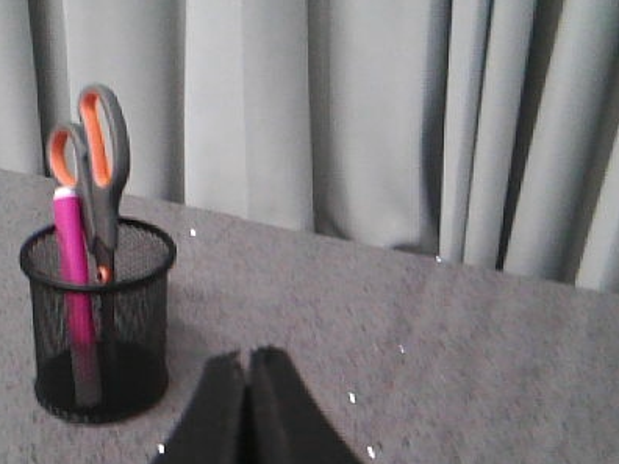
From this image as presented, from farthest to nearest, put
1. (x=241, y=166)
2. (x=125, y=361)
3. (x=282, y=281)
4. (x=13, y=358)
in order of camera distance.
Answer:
1. (x=241, y=166)
2. (x=282, y=281)
3. (x=13, y=358)
4. (x=125, y=361)

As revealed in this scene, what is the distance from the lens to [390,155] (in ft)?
2.295

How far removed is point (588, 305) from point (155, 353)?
357 millimetres

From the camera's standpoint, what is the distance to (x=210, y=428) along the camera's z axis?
89 millimetres

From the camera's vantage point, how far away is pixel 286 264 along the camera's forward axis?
640 millimetres

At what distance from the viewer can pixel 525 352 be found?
566mm

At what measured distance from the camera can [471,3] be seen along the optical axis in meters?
0.608

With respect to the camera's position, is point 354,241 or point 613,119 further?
point 354,241

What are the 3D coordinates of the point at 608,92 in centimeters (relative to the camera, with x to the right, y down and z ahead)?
(24.2, -11.4, 64.3)

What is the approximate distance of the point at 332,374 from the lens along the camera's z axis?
1.695 feet

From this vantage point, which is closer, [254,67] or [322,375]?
[322,375]

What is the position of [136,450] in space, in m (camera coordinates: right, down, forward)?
(-0.098, 0.124, 0.433)

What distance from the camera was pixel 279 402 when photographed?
0.095m

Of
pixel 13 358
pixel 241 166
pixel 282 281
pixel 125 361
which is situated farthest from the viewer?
pixel 241 166

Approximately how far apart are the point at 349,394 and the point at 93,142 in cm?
22.7

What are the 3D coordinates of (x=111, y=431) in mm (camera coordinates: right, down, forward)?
(-115, 117, 445)

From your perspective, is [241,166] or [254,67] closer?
[254,67]

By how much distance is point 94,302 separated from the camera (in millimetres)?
430

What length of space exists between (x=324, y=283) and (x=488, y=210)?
0.556ft

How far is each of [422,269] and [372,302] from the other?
0.075 meters

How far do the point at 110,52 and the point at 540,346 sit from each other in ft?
1.432

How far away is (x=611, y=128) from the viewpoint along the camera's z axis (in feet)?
2.134

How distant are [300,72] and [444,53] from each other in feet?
0.400
